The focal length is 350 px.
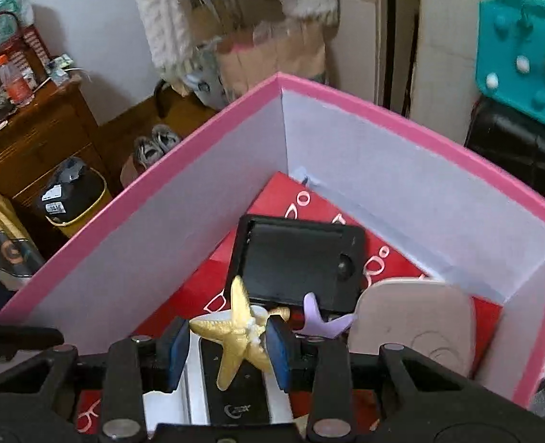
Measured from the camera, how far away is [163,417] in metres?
0.17

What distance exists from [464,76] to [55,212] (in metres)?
1.15

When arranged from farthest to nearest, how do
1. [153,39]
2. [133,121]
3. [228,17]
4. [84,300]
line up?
[133,121]
[228,17]
[153,39]
[84,300]

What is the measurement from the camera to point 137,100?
140.5cm

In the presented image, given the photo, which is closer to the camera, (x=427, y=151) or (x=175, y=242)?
(x=427, y=151)

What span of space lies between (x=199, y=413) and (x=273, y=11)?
116.2cm

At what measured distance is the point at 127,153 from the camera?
130.2 centimetres

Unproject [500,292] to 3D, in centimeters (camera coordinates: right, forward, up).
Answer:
(15.6, 20.3, -4.4)

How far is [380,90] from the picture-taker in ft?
3.67

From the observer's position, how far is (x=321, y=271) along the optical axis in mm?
229

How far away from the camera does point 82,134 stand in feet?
3.14

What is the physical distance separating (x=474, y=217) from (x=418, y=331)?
0.241ft

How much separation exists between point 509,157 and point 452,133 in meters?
0.33

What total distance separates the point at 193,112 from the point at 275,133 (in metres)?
1.39

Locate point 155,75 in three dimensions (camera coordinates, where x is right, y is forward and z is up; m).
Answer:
(-0.484, 1.389, 0.637)

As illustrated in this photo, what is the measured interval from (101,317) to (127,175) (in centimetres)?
103.9

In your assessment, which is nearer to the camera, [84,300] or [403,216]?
[84,300]

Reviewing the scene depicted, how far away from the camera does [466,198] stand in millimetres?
185

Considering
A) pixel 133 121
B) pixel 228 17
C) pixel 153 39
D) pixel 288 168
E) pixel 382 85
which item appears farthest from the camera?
pixel 133 121

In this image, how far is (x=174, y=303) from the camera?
0.795 feet

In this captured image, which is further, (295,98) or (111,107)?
(111,107)

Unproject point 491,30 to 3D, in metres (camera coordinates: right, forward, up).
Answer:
(0.401, 0.481, 0.341)

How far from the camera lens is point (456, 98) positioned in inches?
31.71
